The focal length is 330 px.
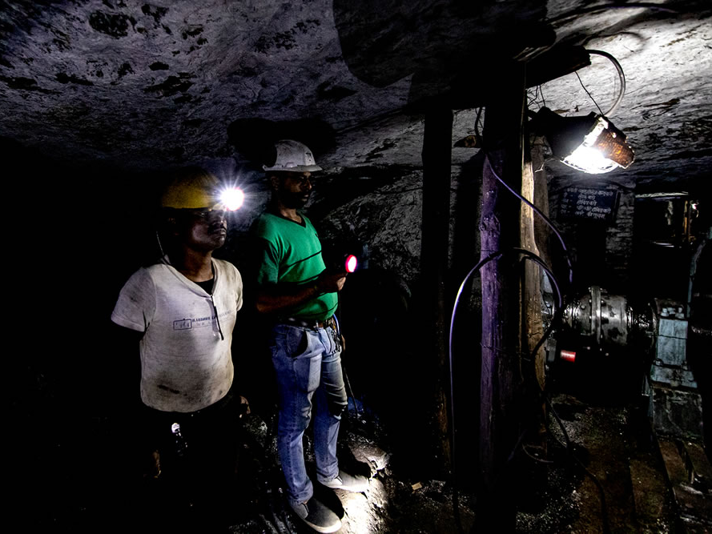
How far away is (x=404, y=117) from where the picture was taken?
3.29m

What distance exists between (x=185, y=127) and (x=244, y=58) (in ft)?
3.74

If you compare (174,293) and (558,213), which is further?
(558,213)

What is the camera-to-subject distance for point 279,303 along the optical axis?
2657 millimetres

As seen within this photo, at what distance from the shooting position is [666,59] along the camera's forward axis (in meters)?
2.54

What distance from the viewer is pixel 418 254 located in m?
6.15

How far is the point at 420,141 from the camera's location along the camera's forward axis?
400 cm

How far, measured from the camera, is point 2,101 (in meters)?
2.17

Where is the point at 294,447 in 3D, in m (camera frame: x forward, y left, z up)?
(2.95, 0.56, -1.62)

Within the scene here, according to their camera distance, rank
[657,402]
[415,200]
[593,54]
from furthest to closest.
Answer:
[415,200] → [657,402] → [593,54]

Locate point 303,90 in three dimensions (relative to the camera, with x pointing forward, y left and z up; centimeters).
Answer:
(252, 41, 136)

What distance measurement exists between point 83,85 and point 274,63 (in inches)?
49.3

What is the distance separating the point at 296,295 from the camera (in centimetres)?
269

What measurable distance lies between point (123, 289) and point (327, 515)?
2.60m

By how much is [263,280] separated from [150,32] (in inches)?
66.4

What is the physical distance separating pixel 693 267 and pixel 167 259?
6111 mm

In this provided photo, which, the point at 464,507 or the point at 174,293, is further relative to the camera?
the point at 464,507

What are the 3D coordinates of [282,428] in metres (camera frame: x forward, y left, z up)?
(2.92, 0.67, -1.45)

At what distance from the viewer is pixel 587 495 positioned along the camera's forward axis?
3.45 m

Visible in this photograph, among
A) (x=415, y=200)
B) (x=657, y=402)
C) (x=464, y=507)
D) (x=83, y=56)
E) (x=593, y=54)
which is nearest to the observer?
(x=83, y=56)

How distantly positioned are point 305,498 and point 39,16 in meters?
3.80

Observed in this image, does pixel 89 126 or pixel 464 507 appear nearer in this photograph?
pixel 89 126

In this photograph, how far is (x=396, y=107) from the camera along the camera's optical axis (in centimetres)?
303
